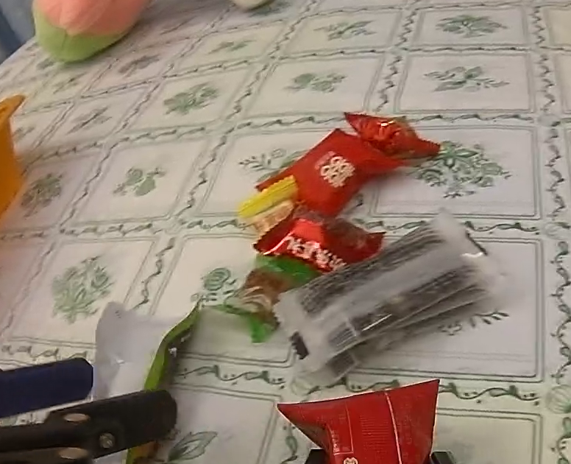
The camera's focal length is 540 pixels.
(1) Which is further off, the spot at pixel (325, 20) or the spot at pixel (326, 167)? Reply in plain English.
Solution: Depth comparison of the spot at pixel (325, 20) and the spot at pixel (326, 167): the farther is the spot at pixel (325, 20).
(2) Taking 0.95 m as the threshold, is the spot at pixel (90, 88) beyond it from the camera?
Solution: No
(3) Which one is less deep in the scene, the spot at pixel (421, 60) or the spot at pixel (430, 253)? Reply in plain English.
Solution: The nearer to the camera, of the spot at pixel (421, 60) and the spot at pixel (430, 253), is the spot at pixel (430, 253).
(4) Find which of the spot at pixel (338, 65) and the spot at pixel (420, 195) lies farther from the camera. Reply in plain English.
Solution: Depth comparison of the spot at pixel (338, 65) and the spot at pixel (420, 195): the farther is the spot at pixel (338, 65).
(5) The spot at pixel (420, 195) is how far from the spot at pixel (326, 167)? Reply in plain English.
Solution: The direct distance between the spot at pixel (326, 167) and the spot at pixel (420, 195) works out to 0.049 m.
